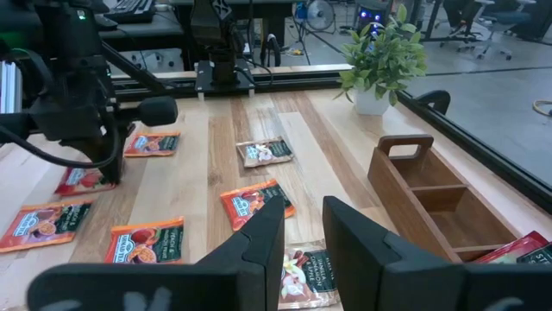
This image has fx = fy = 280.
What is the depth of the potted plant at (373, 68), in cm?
45.3
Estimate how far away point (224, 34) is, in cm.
53.5
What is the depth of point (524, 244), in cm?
22.1
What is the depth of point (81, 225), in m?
0.309
